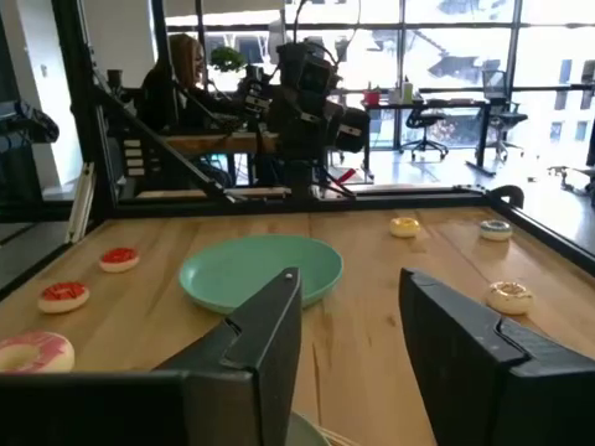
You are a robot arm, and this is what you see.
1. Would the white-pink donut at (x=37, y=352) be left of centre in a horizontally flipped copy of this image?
no
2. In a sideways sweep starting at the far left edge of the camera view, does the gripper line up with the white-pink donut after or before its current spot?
before
